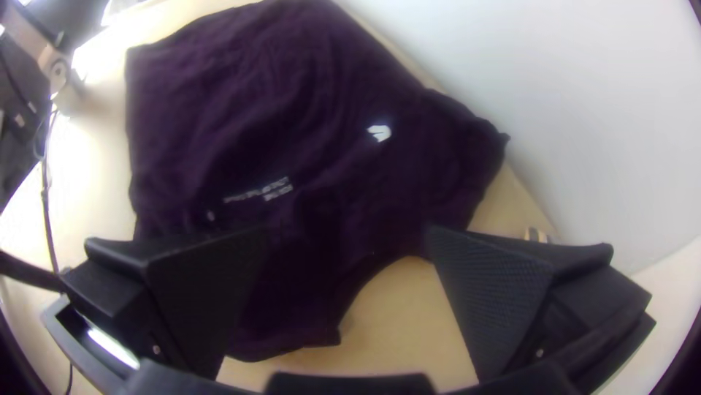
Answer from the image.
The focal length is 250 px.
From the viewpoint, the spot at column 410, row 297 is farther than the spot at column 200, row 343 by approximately 22.3 centimeters.
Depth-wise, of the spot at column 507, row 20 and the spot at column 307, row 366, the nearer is the spot at column 307, row 366.
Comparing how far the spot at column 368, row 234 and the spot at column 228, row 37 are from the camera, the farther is the spot at column 228, row 37.
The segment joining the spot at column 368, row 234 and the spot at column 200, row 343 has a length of 23.0 centimeters.
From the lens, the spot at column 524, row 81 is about 47.8 centimeters away.
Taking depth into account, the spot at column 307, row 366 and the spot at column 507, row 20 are 73.6 centimeters apart.
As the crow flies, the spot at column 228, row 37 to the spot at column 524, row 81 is 66.4 centimeters.
